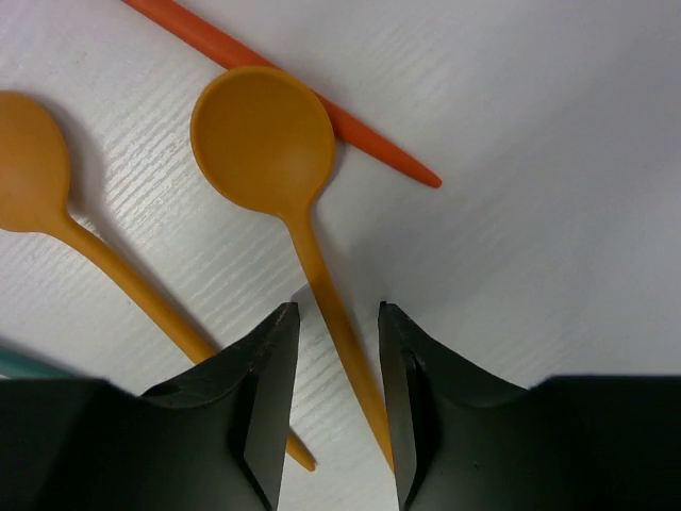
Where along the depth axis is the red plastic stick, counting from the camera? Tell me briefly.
Depth: 0.117 metres.

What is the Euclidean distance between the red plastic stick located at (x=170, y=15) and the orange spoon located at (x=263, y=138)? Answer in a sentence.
The distance is about 0.042 metres.

